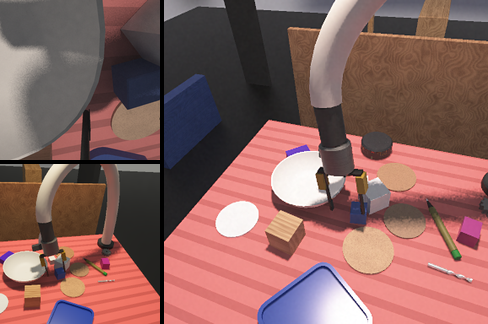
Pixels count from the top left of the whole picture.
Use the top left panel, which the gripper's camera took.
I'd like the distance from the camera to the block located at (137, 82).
The camera is 9.4 cm from the block located at (137, 82).
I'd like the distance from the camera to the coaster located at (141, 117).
The camera is 16.3 cm from the coaster located at (141, 117).
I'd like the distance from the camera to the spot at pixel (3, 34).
The camera is 9.1 cm from the spot at pixel (3, 34).
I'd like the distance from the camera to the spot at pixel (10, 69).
The camera is 10.4 cm from the spot at pixel (10, 69).
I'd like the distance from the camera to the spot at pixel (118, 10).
The camera is 9.8 cm from the spot at pixel (118, 10).
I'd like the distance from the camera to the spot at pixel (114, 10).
The camera is 9.8 cm from the spot at pixel (114, 10).
